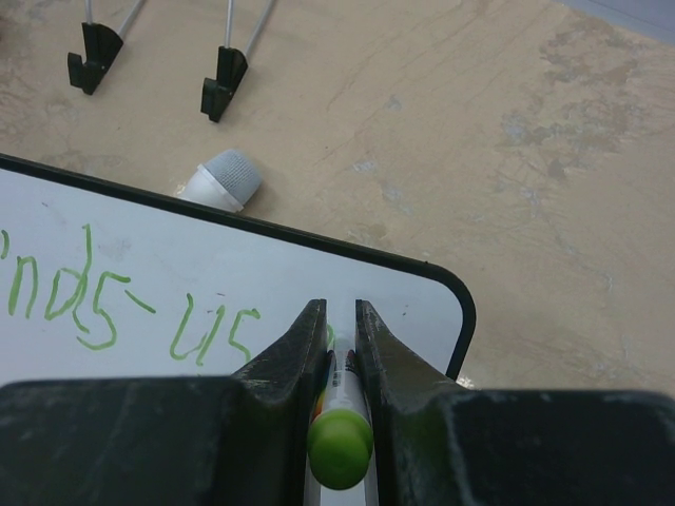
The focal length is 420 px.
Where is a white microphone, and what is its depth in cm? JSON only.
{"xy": [224, 183], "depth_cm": 32.9}
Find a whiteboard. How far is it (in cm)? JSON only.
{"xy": [124, 281], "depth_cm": 22.0}
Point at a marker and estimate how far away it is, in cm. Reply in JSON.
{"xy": [341, 432], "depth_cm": 7.6}
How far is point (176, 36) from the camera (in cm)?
43.6
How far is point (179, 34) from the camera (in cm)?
43.6
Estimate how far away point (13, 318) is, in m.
0.226
